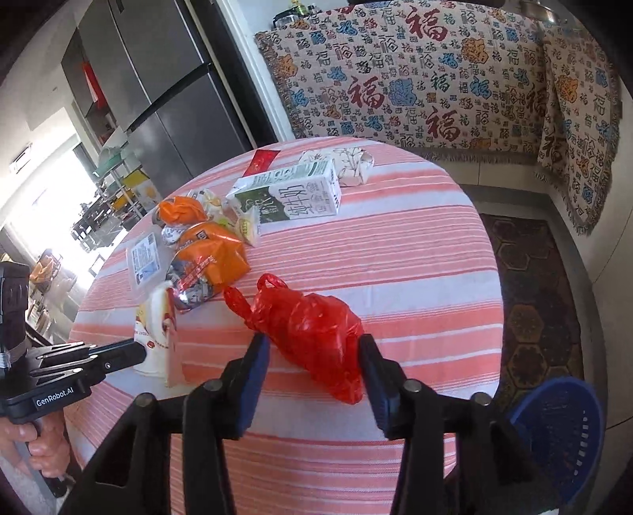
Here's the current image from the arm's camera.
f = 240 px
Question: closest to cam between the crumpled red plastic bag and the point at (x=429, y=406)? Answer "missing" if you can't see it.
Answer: The point at (x=429, y=406).

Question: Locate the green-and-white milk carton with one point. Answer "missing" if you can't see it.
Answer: (x=292, y=199)

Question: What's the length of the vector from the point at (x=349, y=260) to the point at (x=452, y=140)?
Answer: 69.0 centimeters.

